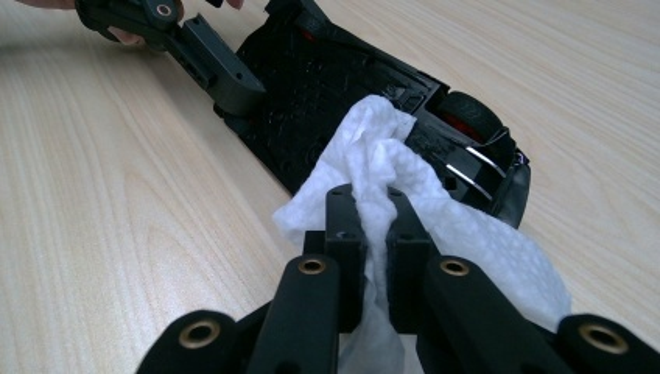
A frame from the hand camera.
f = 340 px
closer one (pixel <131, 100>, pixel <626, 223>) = Pixel <626, 223>
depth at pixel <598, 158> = 17.3 cm
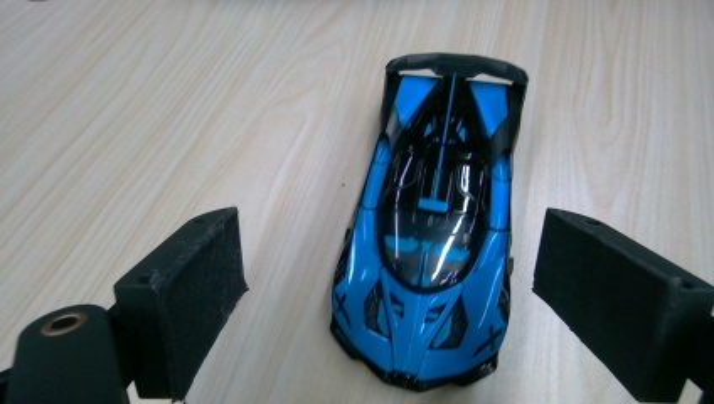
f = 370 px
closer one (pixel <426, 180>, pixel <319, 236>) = Pixel <426, 180>
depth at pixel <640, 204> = 16.9 cm
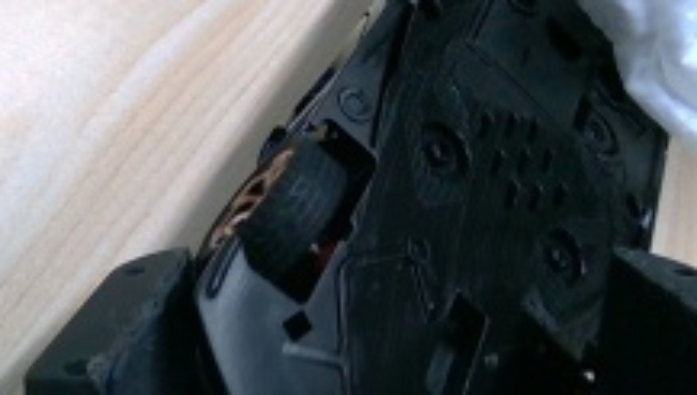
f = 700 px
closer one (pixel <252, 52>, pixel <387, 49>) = Pixel <387, 49>
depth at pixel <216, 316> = 7.9 cm
